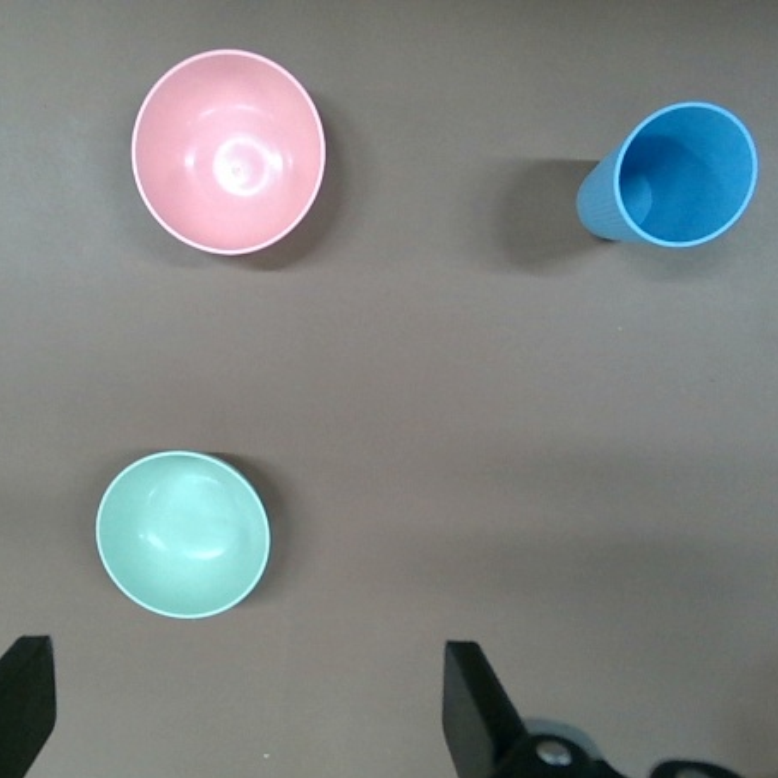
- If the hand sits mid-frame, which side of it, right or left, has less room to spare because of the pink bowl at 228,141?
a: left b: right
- a
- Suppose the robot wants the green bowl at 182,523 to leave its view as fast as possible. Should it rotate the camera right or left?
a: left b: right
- b
